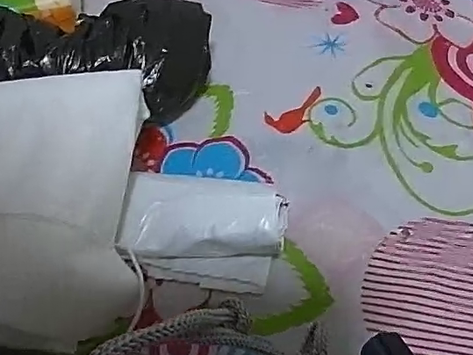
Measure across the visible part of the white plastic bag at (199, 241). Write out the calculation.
Actual size ~ 3.2 cm
Opposite edges: (191, 284), (212, 178)
Size in the image = sqrt((212 - 191)**2 + (284 - 178)**2) = 108 px
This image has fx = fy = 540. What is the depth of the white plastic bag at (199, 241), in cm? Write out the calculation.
Distance = focal length * actual size / size in the image = 540 * 3.2 / 108 = 16.0 cm
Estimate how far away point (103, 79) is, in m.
0.167
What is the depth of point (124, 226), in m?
0.157
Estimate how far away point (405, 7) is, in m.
0.247
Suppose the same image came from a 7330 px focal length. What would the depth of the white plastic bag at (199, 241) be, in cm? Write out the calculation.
Distance = focal length * actual size / size in the image = 7330 * 3.2 / 108 = 217.2 cm
